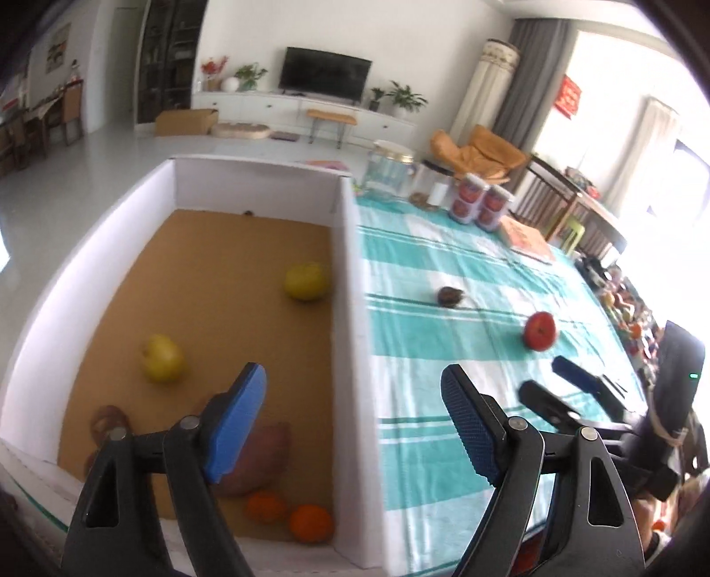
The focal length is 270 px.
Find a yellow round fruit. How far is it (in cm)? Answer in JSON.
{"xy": [306, 281], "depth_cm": 30.4}
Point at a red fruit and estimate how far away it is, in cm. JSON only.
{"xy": [541, 331], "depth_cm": 35.8}
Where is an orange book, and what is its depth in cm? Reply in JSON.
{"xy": [523, 239], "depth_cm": 63.7}
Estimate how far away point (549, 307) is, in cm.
48.7
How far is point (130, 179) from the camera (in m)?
1.34
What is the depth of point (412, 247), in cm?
48.2
